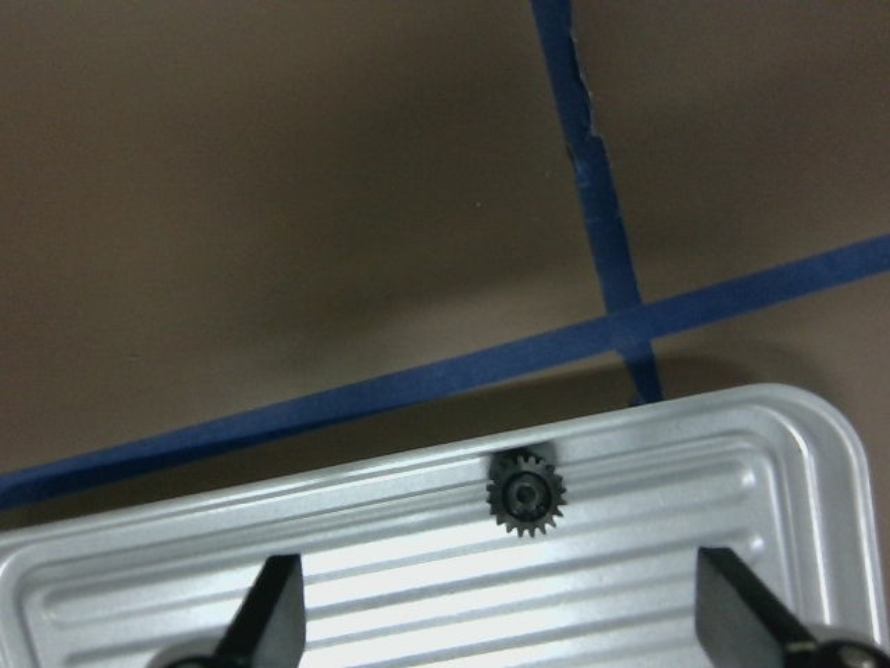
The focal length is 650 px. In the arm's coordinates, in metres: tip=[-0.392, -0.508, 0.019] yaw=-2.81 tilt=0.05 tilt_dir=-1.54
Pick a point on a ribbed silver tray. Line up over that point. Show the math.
Ribbed silver tray: pixel (417, 571)
Going straight down, the gripper lands at: (488, 530)
Error right in the image ≈ -0.021 m
Error up in the image ≈ -0.012 m
Image right, in the arm's axes = (cos(yaw), sin(yaw)) = (cos(-2.81), sin(-2.81)) = (-0.946, -0.326)
Image up, in the arm's axes = (-sin(yaw), cos(yaw)) = (0.326, -0.946)
Move = error right · image right + error up · image up = -0.021 · (-0.946, -0.326) + (-0.012) · (0.326, -0.946) = (0.016, 0.018) m
New position = tip + move = (-0.392, -0.508) + (0.016, 0.018) = (-0.376, -0.490) m
Distance to move = √(0.016² + 0.018²) = 0.024 m
Lined up to begin with (within 0.02 m)? 0.024 ≥ 0.02, so no
